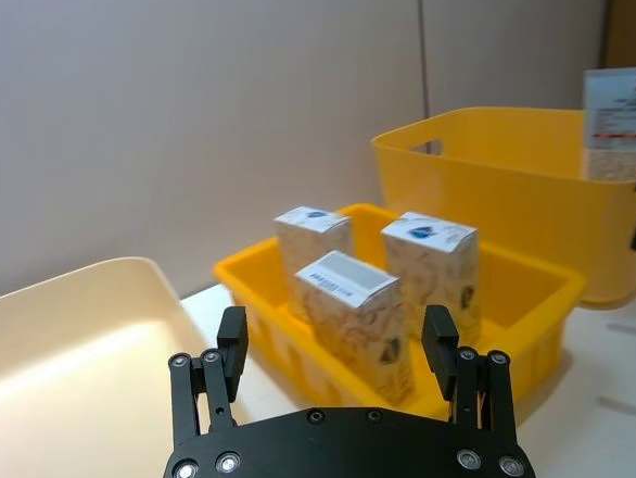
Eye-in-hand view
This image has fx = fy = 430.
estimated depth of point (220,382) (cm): 15.2
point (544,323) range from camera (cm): 25.2
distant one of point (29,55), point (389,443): point (29,55)
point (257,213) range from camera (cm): 50.7
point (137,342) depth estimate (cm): 41.1
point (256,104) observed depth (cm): 46.6
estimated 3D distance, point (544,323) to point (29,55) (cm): 43.0
